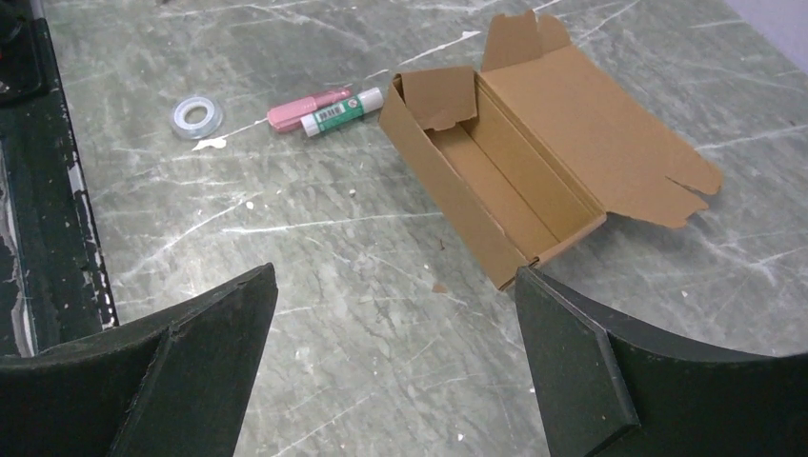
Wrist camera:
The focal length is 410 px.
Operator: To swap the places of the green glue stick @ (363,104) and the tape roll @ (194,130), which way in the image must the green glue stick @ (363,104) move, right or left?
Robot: Left
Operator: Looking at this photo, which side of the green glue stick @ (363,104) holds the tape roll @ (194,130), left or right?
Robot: Left
